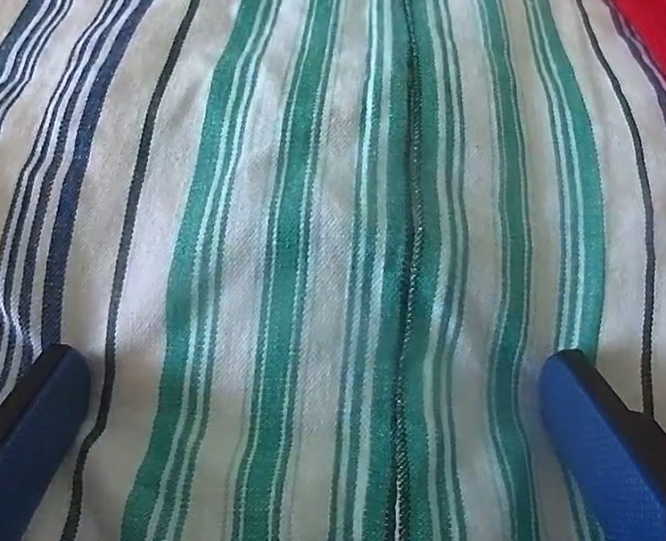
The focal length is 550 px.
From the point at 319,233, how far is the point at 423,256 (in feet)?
0.07

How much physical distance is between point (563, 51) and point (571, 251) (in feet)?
0.22

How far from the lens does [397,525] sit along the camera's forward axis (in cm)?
8.1

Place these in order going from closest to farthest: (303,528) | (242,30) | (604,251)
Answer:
1. (303,528)
2. (604,251)
3. (242,30)

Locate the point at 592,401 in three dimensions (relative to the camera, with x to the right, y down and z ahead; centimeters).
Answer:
(4.2, 2.2, 8.0)

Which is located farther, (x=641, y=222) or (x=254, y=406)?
(x=641, y=222)

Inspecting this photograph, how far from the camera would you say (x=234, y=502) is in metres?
0.08

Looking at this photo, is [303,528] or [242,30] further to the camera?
[242,30]

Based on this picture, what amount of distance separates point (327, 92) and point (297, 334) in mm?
57

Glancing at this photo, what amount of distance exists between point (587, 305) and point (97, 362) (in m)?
0.09

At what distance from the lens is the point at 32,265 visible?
0.10 m

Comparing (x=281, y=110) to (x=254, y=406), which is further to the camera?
(x=281, y=110)

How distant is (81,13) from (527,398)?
14.5 cm

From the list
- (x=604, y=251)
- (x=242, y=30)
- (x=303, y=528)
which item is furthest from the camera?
(x=242, y=30)

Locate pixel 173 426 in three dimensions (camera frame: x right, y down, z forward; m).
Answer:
(-0.026, 0.026, 0.086)

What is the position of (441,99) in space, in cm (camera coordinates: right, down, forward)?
(2.6, -3.9, 12.1)

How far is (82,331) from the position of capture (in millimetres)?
93

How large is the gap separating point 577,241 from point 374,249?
0.145 ft

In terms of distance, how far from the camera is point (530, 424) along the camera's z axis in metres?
0.09

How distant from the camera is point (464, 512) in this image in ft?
0.27

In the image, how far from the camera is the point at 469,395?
0.303 feet

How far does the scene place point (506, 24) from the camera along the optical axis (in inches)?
5.46

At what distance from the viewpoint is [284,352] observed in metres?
0.09
